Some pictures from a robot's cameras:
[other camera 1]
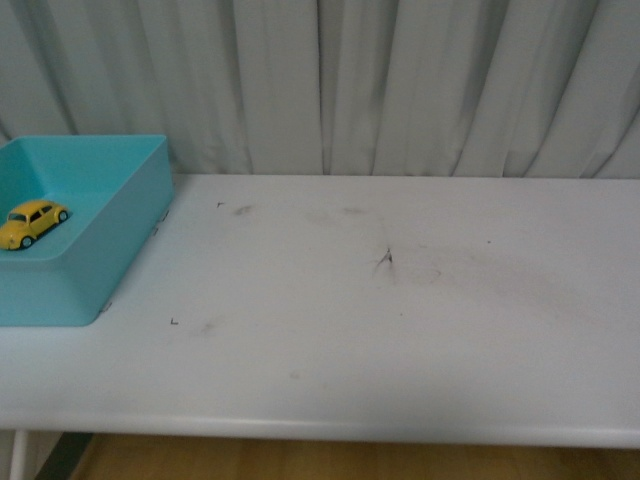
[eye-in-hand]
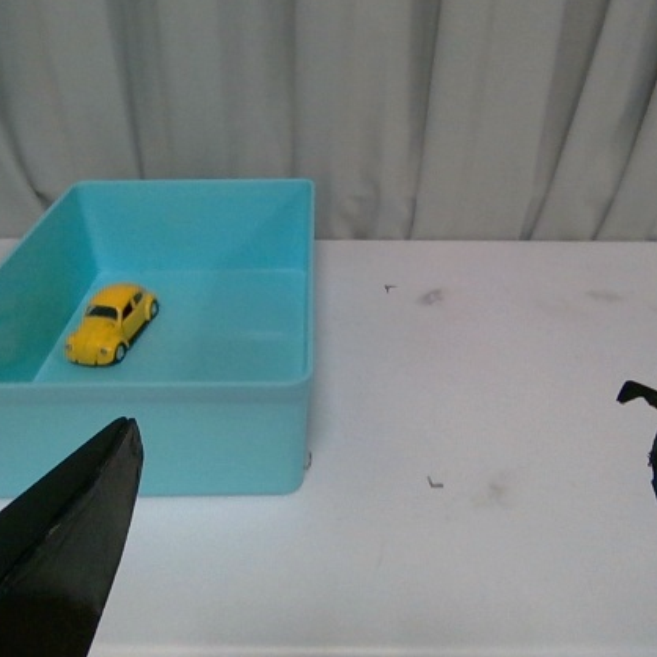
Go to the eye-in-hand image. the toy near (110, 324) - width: 2 in
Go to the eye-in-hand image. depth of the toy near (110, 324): 20 in
